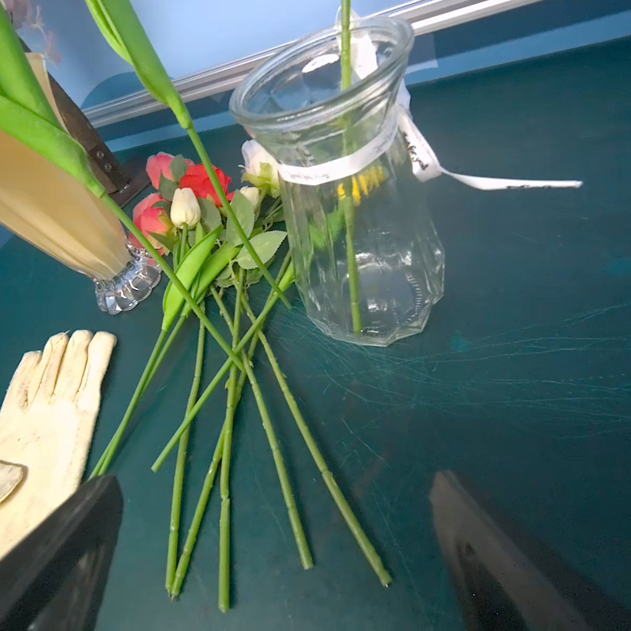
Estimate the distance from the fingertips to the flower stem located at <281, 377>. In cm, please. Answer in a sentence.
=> The Euclidean distance from the gripper fingertips to the flower stem located at <281, 377> is 19.4 cm.
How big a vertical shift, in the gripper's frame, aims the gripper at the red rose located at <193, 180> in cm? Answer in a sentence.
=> In gripper coordinates, the vertical delta from the gripper's pointing axis to the red rose located at <193, 180> is 1.8 cm up.
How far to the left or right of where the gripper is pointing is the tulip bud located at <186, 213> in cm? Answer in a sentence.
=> The left/right gap between the gripper fingers and the tulip bud located at <186, 213> measures 9.6 cm to the left.
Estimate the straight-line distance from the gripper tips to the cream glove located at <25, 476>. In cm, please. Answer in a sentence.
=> The cream glove located at <25, 476> sits 33.4 cm from the gripper's fingertips.
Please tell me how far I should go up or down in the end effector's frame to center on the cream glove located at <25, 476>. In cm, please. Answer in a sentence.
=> The TCP, moving up or down in the tool frame to center on the cream glove located at <25, 476>, needs to go 19.0 cm down.
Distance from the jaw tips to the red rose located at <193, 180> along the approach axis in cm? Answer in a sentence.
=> For the fingertips to be even with the red rose located at <193, 180>, the arm must advance 38.2 cm.
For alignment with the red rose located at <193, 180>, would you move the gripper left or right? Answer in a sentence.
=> To line up with the red rose located at <193, 180>, the gripper must shift left.
